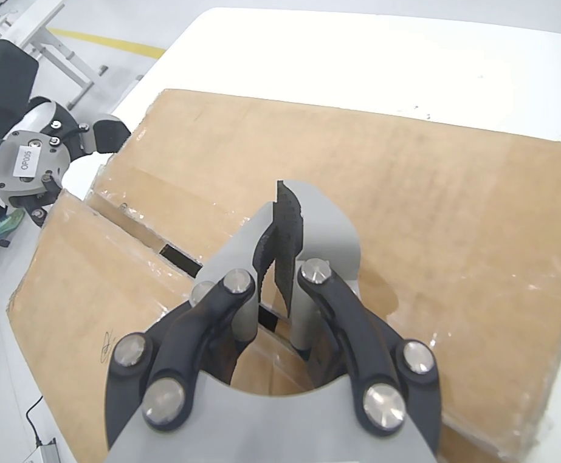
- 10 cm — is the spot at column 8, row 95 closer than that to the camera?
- No
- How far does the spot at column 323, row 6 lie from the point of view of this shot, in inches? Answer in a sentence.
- Measured from the camera, the spot at column 323, row 6 is 57.3 in away.
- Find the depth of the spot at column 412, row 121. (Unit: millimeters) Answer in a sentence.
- The spot at column 412, row 121 has a depth from the camera of 139 mm.
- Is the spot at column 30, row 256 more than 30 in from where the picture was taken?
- Yes
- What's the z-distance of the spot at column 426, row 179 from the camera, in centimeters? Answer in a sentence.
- The distance between the lens and the spot at column 426, row 179 is 12.6 cm.
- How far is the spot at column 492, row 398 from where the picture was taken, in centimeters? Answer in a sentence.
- Seen from the camera, the spot at column 492, row 398 lies at a depth of 9.2 cm.
